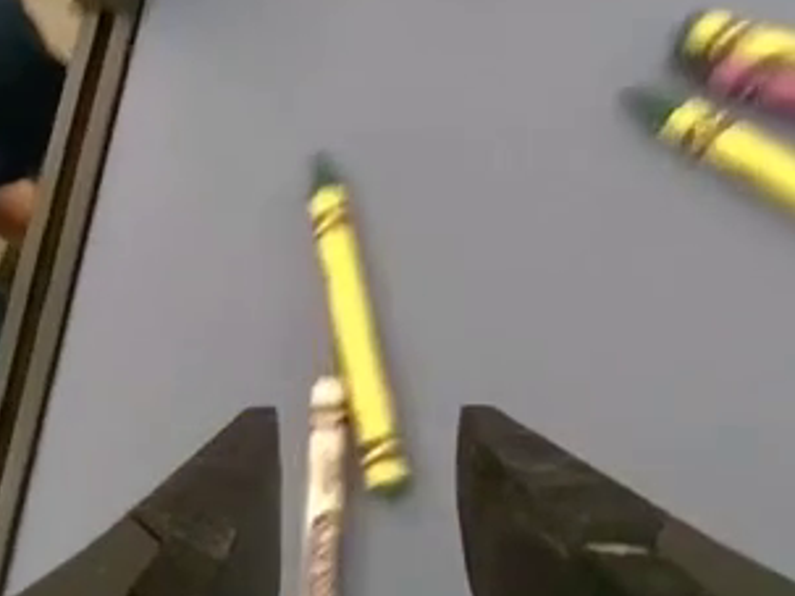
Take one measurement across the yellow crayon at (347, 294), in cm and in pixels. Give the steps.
Actual size ≈ 8.2 cm
Endpoints: (325, 182), (387, 491)
Size in the image = sqrt((387 - 325)^2 + (491 - 182)^2) = 315 px
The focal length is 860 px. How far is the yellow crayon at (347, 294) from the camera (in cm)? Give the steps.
Distance = focal length * actual size / size in the image = 860 * 8.2 / 315 = 22.4 cm
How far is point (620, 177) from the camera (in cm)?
21.0
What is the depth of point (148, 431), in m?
0.232
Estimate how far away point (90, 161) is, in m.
0.262
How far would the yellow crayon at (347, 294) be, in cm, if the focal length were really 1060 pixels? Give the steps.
Distance = focal length * actual size / size in the image = 1060 * 8.2 / 315 = 27.6 cm
